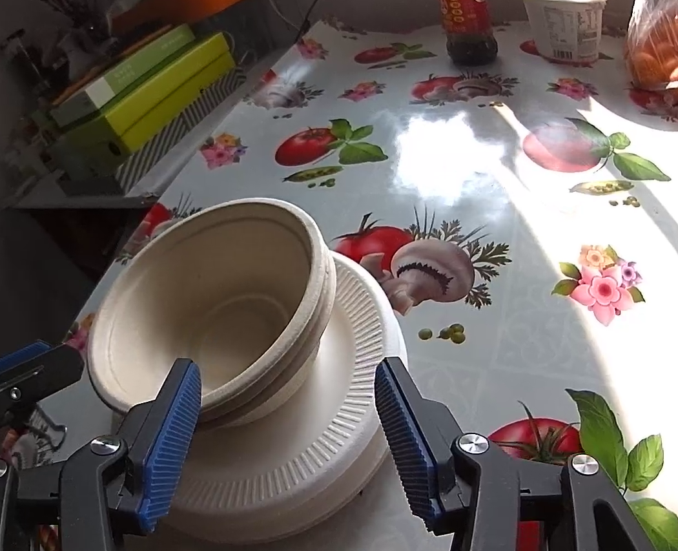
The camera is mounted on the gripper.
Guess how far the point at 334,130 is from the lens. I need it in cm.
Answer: 39.0
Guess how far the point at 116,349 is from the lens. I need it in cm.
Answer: 17.8
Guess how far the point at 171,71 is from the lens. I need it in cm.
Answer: 49.6
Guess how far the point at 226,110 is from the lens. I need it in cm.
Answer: 56.3
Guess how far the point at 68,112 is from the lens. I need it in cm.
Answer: 46.2
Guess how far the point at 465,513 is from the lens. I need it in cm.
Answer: 6.7
